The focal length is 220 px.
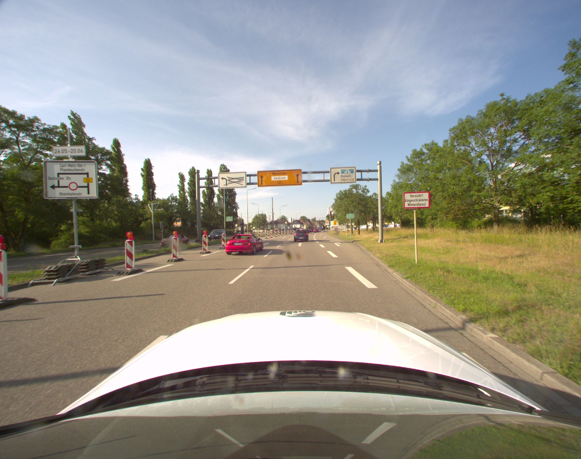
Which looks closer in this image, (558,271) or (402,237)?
(558,271)

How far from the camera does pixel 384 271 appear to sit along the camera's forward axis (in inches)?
305

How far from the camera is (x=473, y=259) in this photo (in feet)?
28.6

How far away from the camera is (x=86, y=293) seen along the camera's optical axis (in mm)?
5430

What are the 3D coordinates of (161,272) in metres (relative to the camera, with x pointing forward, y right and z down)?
(7.87, -4.82, 1.60)

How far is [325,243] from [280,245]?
4.66 metres

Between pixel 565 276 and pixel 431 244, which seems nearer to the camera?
pixel 565 276

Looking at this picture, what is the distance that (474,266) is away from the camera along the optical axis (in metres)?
7.03

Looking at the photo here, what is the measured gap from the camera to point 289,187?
2050 centimetres

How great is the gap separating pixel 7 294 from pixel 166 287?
384 centimetres

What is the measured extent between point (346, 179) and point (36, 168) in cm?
3299

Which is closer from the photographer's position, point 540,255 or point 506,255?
point 540,255

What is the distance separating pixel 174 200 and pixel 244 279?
5565cm

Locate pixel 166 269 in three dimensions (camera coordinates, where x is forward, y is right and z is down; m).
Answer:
(8.62, -5.09, 1.60)

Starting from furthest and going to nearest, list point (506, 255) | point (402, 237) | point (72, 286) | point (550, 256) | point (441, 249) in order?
point (402, 237), point (441, 249), point (506, 255), point (550, 256), point (72, 286)

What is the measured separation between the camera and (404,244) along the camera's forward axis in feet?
52.9

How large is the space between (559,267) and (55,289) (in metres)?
14.7

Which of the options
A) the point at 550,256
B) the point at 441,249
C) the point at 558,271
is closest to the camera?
the point at 558,271

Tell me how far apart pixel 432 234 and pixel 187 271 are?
2023 cm

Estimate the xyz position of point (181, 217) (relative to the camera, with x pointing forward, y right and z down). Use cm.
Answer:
(5097, -2660, -259)

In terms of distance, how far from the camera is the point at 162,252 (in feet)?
46.0

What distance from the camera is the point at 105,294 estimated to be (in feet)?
17.5

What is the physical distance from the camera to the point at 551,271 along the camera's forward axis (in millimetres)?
6587
